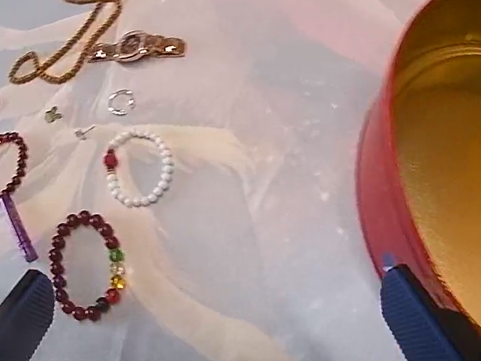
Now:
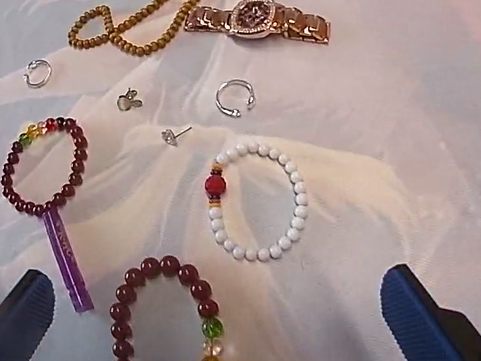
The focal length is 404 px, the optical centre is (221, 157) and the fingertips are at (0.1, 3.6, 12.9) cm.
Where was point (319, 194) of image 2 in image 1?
[181, 157]
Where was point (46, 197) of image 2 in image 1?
[1, 187]
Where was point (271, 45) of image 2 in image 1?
[145, 62]
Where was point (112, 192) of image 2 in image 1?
[45, 177]
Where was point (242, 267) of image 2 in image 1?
[132, 212]
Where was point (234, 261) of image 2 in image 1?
[126, 208]
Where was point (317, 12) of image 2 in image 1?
[176, 35]
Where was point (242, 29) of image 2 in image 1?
[123, 55]
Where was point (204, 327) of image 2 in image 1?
[110, 255]
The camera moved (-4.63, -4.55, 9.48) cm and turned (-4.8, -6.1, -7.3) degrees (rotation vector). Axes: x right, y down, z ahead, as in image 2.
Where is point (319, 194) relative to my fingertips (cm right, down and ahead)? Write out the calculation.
In image 1: (181, 157)
Lens distortion: small
Without the rotation = (181, 157) rotated by (4.8, 6.1, 7.3) degrees = (226, 121)
Disparity in x = 226 - 319 = -93 px
Pixels from centre = 226 - 221 = 5 px
Depth = (focal length * move right - pixels from centre * move ahead) / disparity = (404 * (-4.63) - 5 * 9.48) / (-93) = (-1870.52 - 47.4) / (-93) = -1917.92 / (-93) = 20.6 cm
Right of the camera: about 5.2 cm
Down from the camera: about 2.0 cm
Offset = (right, down, depth) - fingertips = (5.2, 2.0, 20.6) - (0.1, 3.6, 12.9) = (5.1, -1.6, 7.7) cm
Between the fingers? no
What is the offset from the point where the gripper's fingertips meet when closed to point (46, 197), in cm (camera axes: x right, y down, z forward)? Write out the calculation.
In image 1: (1, 187)
Lens distortion: large, but it has little effect on this depth
Without the rotation = (1, 187) rotated by (4.8, 6.1, 7.3) degrees = (54, 128)
Disparity in y = 128 - 197 = -69 px
Pixels from centre = 128 - 157 = -29 px
Depth = (focal length * move down - pixels from centre * move ahead) / disparity = (404 * (-4.55) - (-29) * 9.48) / (-69) = (-1838.2 - (-274.92)) / (-69) = -1563.28 / (-69) = 22.7 cm
Right of the camera: about -10.5 cm
Down from the camera: about 2.4 cm
Offset = (right, down, depth) - fingertips = (-10.5, 2.4, 22.7) - (0.1, 3.6, 12.9) = (-10.6, -1.2, 9.8) cm
Between the fingers? no
